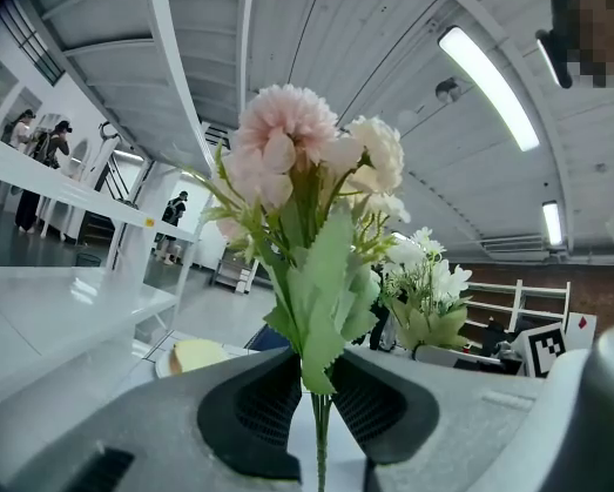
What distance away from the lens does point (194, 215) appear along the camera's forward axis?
4.309 meters

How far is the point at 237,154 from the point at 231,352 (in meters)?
0.472

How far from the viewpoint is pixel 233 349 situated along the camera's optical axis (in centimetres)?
41.5

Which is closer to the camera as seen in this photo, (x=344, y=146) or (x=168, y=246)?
(x=344, y=146)

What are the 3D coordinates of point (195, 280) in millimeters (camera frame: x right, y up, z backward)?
(-2766, -805, -3960)

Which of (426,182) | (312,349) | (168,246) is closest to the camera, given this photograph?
(312,349)

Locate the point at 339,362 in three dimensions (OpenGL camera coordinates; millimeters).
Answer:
(18, -65, -86)

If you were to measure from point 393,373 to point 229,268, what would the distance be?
4.861 m

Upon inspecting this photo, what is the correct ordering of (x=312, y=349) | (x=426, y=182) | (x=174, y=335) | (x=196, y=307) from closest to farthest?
(x=312, y=349) < (x=174, y=335) < (x=426, y=182) < (x=196, y=307)

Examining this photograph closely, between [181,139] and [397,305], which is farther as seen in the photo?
[181,139]

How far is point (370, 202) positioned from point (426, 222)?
13.734 ft

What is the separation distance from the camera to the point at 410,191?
2.649 metres

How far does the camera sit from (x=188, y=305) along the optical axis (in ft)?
8.821

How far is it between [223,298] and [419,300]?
4.069 meters

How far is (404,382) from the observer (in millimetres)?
54

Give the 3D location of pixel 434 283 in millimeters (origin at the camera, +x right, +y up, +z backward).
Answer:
(184, -52, -217)

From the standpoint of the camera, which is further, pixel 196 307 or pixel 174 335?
pixel 196 307

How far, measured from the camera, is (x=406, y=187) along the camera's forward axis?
2.415 meters

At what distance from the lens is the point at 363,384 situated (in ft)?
0.221

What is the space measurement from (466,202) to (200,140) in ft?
11.822

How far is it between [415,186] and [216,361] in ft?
10.072

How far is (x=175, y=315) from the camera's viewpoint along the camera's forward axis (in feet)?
3.394

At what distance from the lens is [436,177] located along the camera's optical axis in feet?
7.357
